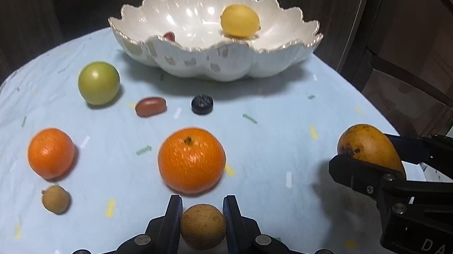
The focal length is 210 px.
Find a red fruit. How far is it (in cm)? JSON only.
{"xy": [150, 107], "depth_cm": 19.4}
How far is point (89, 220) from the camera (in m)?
0.13
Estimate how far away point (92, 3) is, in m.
0.43
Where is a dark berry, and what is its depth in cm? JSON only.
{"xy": [201, 104], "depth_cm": 19.5}
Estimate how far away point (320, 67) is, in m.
0.26
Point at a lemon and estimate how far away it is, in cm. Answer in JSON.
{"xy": [239, 20], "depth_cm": 26.4}
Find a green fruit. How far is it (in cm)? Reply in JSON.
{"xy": [99, 83], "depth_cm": 18.5}
